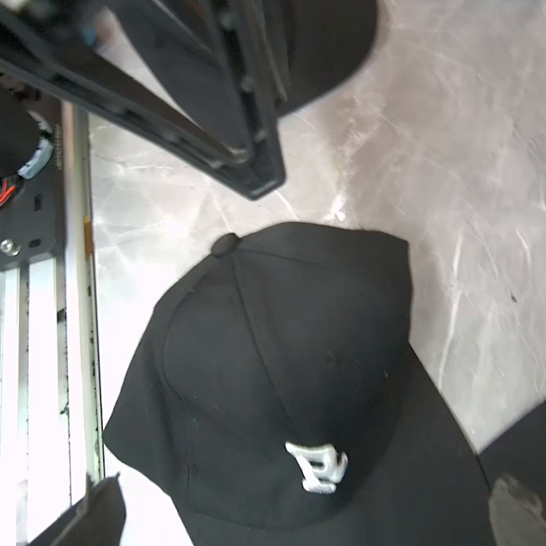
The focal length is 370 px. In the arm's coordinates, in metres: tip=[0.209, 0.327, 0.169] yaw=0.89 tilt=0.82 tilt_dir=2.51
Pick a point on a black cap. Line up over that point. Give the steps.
Black cap: at (283, 416)
Going straight down, the gripper lands at: (318, 470)
Gap right in the picture ~ -0.015 m
Gap up in the picture ~ 0.021 m
Picture right, in the arm's axes = (cos(yaw), sin(yaw)) = (cos(0.89), sin(0.89)) = (0.629, 0.777)
Picture up, in the arm's axes = (-sin(yaw), cos(yaw)) = (-0.777, 0.629)
Move = gap right * picture right + gap up * picture up = -0.015 * (0.629, 0.777) + 0.021 * (-0.777, 0.629) = (-0.026, 0.002) m
Goal = tip + move = (0.209, 0.327) + (-0.026, 0.002) = (0.183, 0.329) m
Distance to move = sqrt((-0.026)**2 + 0.002**2) = 0.026 m
Already lined up (within 0.02 m)? 0.026 >= 0.02, so no
